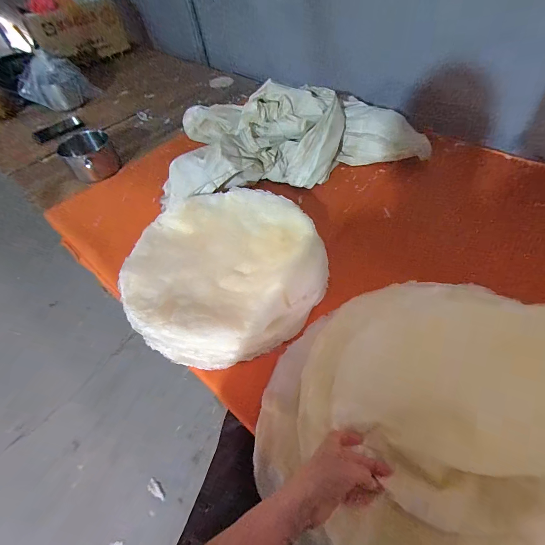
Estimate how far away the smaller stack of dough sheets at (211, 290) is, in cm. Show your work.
Opposite edges: (118, 275), (329, 275)
True span ≈ 40.5 cm
Apparent span = 329 − 118 = 211 px
Focal length ≈ 300 px
Distance = focal length × true span ÷ apparent span = 300 × 40.5 ÷ 211 = 57.6 cm
